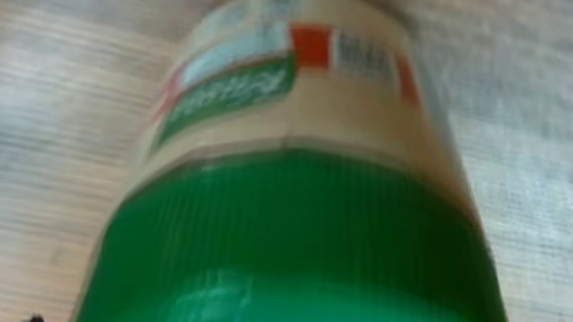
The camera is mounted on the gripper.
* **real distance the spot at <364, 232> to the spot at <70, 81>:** 0.103 m
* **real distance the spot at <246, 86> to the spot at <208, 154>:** 0.016 m
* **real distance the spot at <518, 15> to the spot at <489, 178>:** 0.052 m
